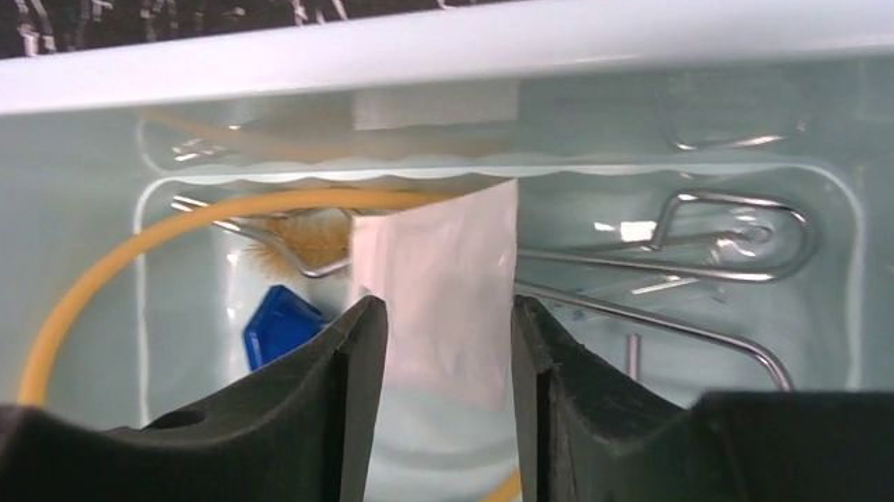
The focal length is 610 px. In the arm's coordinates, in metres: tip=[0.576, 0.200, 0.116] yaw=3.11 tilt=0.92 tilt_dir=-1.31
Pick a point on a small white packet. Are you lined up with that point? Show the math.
Small white packet: pixel (437, 249)
Where the gripper would land if it went straight down: (501, 293)
Error right in the picture ≈ -0.022 m
Error up in the picture ≈ 0.013 m
Picture right, in the arm's axes = (cos(yaw), sin(yaw)) = (cos(3.11), sin(3.11)) = (-1.000, 0.032)
Picture up, in the arm's axes = (-sin(yaw), cos(yaw)) = (-0.032, -1.000)
Move = error right * picture right + error up * picture up = -0.022 * (-1.000, 0.032) + 0.013 * (-0.032, -1.000) = (0.022, -0.014) m
Target = tip + move = (0.576, 0.200) + (0.022, -0.014) = (0.598, 0.186) m
Length of the move = sqrt(0.022^2 + (-0.014)^2) = 0.026 m
Lined up (within 0.02 m)? 0.026 >= 0.02, so no
